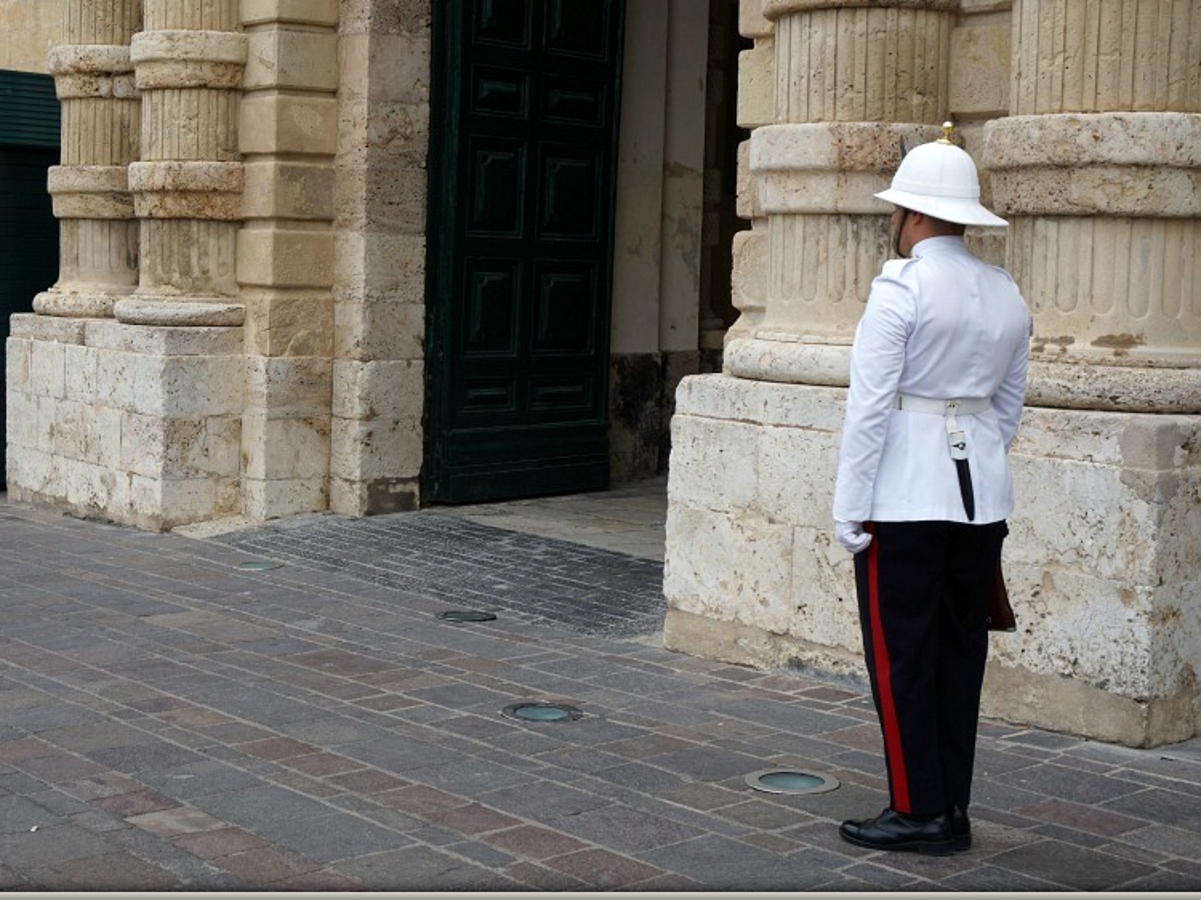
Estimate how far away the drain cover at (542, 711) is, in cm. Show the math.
Edge pixels: (502, 712), (582, 712)
Physical size: about 27.6 cm
Size in the image = 582 - 502 = 80 px
Focal length: about 1740 px
Distance = focal length * physical size / size in the image = 1740 * 27.6 / 80 = 600.3 cm
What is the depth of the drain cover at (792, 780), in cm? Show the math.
Edge pixels: (746, 782), (839, 782)
Physical size: about 27.5 cm
Size in the image = 839 - 746 = 93 px
Distance = focal length * physical size / size in the image = 1740 * 27.5 / 93 = 514.5 cm
